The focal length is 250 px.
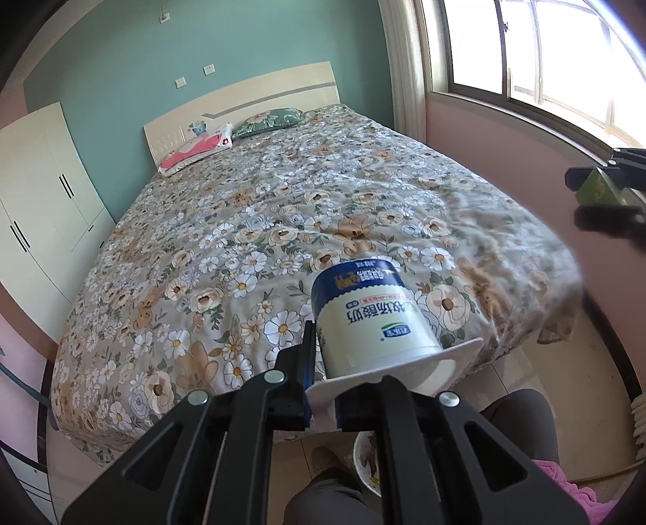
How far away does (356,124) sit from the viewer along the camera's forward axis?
136.9 cm

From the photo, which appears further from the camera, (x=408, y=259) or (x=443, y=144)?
(x=443, y=144)

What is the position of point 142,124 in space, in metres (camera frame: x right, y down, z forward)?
(-1.712, -1.337, 1.527)

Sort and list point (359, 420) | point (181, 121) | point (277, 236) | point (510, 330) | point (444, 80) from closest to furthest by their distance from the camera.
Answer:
point (359, 420), point (510, 330), point (277, 236), point (444, 80), point (181, 121)

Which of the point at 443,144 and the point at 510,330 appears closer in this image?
the point at 510,330

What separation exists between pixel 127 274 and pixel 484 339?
1.128 m

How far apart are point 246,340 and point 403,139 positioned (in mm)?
1142

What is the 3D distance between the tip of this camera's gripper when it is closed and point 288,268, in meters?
0.454

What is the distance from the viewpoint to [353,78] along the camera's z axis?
1.802 meters

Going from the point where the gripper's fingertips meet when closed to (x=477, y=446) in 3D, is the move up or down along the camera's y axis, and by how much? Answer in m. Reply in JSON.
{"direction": "down", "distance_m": 0.017}

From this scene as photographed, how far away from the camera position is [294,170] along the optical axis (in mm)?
999

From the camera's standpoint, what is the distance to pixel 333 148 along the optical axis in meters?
1.104

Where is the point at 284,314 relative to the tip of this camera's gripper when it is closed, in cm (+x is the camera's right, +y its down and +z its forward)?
(-8.2, 5.5, 34.9)

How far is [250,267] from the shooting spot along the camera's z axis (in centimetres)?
60.5

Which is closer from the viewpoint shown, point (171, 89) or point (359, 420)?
point (359, 420)

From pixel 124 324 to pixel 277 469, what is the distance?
71.5 centimetres

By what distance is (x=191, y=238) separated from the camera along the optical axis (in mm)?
755

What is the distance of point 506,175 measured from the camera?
117.9 centimetres

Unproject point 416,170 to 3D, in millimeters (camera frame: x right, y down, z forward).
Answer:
(330, -360, 813)

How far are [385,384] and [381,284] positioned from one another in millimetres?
43

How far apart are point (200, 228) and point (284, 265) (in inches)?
16.81

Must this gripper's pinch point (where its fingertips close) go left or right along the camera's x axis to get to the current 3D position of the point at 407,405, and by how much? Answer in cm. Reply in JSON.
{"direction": "right", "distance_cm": 2.4}

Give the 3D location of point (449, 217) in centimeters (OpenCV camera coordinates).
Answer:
(34.0, -14.2, 61.6)

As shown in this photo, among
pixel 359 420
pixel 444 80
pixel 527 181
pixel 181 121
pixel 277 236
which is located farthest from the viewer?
pixel 181 121

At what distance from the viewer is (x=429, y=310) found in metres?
0.419

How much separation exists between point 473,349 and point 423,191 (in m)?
0.732

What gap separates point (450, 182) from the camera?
0.714m
